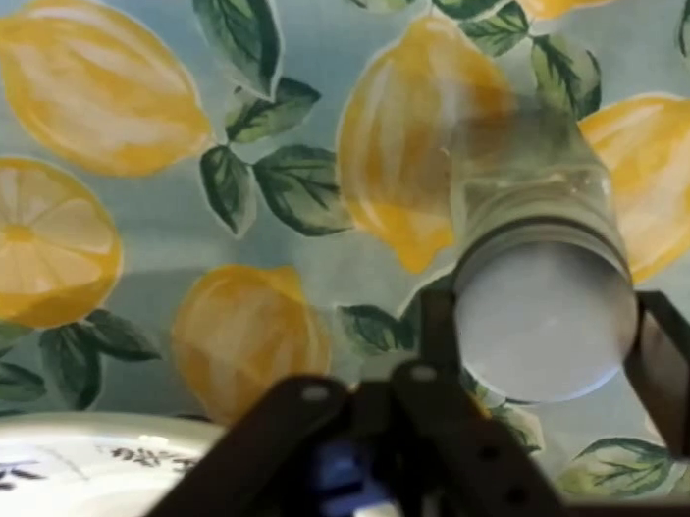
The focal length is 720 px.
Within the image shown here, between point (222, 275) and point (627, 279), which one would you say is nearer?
point (627, 279)

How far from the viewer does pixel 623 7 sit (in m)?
0.234

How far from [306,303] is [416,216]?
59 millimetres

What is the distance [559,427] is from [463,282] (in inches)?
6.59

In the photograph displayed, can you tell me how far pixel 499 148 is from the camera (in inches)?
8.91

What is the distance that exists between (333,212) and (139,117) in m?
0.080

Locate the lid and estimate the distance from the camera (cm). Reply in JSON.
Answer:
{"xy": [546, 321], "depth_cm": 15.9}

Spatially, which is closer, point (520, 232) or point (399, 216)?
point (520, 232)

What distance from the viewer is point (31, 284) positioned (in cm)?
31.2

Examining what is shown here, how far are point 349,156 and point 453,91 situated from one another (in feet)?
0.149

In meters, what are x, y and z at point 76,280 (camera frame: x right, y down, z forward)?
(-0.110, 0.009, 0.309)

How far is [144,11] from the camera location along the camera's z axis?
26.0 centimetres

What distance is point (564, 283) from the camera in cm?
15.6

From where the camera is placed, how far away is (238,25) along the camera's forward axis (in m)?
0.257

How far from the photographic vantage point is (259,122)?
0.884 feet

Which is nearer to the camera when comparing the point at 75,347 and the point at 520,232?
the point at 520,232

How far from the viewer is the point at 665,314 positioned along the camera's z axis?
0.146 meters

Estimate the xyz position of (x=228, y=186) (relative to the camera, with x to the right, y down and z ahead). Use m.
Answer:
(-0.044, -0.028, 0.282)
